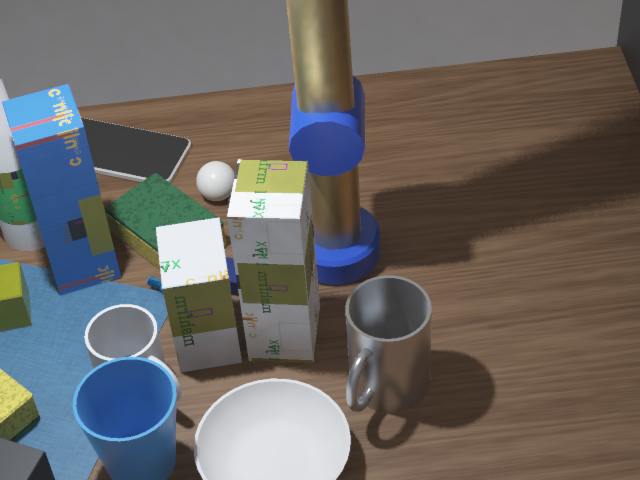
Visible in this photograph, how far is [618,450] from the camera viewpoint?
1.21 m

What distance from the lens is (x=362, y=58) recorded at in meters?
2.57

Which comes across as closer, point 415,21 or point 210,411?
point 210,411

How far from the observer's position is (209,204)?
4.766 ft

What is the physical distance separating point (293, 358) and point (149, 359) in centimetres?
14.7

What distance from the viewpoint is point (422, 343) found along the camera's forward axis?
1.20m

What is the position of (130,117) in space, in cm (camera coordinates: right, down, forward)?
(-21.8, -14.1, 155.5)

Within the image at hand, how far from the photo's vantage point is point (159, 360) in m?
1.23

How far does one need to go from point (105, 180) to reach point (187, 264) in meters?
0.30

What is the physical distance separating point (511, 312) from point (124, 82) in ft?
4.60

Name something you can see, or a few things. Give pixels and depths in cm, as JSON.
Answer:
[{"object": "box", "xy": [275, 259], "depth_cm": 119.1}, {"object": "cup", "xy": [129, 411], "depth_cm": 122.9}]

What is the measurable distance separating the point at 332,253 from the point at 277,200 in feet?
0.64

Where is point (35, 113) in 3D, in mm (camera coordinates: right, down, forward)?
(-263, -117, 1247)

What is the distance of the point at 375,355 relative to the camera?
1.20 metres

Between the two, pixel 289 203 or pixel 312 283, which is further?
pixel 312 283

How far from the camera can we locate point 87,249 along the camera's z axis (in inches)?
52.82

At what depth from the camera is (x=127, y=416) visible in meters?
1.23

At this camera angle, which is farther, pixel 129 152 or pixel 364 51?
pixel 364 51
